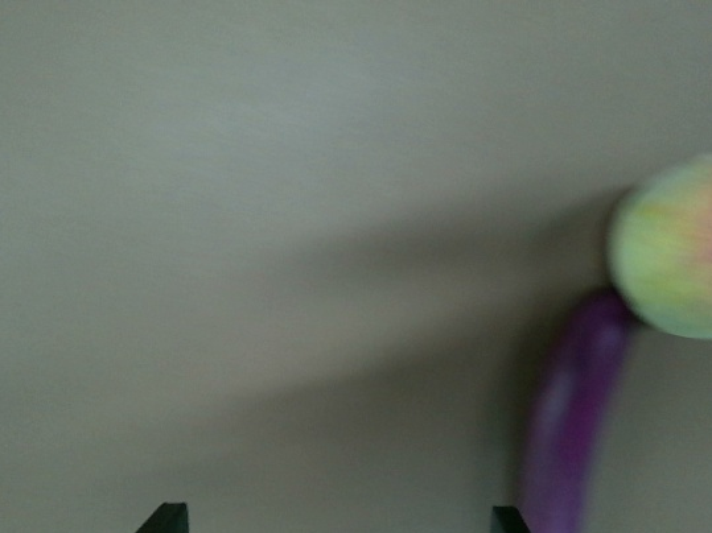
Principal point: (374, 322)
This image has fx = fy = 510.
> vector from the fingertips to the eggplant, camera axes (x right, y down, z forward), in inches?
(4.4, -0.2, 3.8)
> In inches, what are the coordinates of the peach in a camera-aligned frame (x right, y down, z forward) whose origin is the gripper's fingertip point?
(5.8, -3.7, 1.7)
